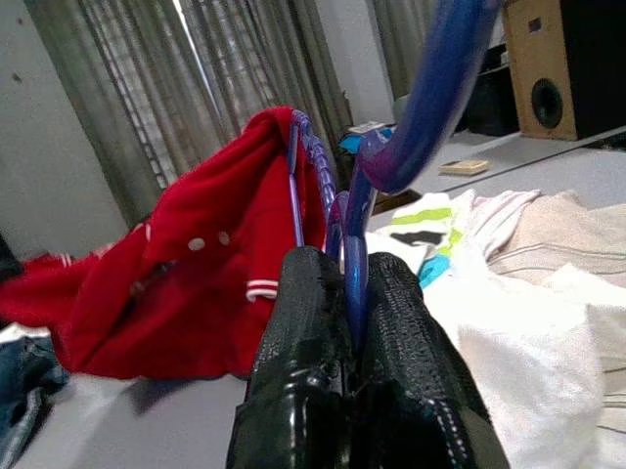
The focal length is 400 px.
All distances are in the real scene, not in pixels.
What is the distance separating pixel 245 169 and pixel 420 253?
0.228 metres

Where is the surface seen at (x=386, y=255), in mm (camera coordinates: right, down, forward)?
(16, 5, 86)

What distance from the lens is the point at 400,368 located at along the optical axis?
6.0 cm

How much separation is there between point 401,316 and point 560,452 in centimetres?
21.6

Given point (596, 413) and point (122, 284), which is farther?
point (122, 284)

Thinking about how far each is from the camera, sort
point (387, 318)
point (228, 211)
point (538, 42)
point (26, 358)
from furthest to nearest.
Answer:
point (538, 42) → point (26, 358) → point (228, 211) → point (387, 318)

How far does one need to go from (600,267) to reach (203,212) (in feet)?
1.117

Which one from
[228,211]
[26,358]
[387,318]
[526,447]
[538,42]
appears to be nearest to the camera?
[387,318]

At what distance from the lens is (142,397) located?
0.453 meters

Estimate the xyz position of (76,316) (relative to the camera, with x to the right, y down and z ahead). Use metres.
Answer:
(-0.211, 0.072, 0.353)

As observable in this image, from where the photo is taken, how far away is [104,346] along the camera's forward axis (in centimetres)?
37.0

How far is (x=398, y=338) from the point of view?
6.4 centimetres

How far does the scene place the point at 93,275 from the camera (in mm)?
343

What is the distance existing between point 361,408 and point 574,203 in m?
0.592

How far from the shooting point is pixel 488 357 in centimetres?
24.5

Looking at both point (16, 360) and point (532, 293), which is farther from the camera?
point (16, 360)

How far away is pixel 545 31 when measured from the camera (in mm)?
785

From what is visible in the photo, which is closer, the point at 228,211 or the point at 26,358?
the point at 228,211

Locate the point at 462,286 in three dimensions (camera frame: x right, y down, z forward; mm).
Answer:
(125, 44, 336)

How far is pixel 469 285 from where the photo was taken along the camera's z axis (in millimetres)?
337

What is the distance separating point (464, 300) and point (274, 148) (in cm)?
18.7

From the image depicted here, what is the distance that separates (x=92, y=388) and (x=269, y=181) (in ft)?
1.384

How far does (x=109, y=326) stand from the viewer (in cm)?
36.3
